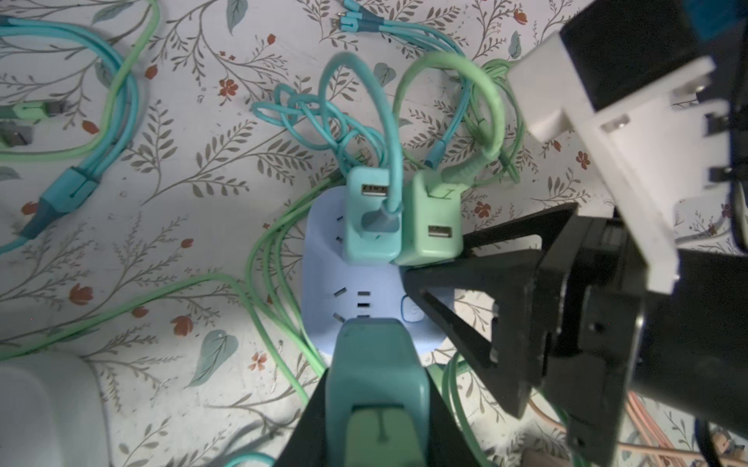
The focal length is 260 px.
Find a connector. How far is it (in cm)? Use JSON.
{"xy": [372, 242], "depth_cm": 11.5}
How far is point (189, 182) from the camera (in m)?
0.173
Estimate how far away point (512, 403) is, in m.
0.111
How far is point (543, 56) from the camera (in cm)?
9.3
